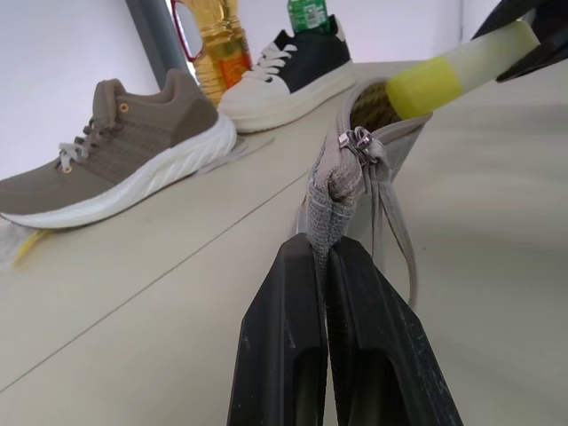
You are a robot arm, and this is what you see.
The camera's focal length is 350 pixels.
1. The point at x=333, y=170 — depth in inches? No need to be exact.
The camera is 3 in from the point at x=333, y=170.
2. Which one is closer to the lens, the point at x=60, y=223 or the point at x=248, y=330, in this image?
the point at x=248, y=330
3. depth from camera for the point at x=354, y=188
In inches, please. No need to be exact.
Close to 3 in.
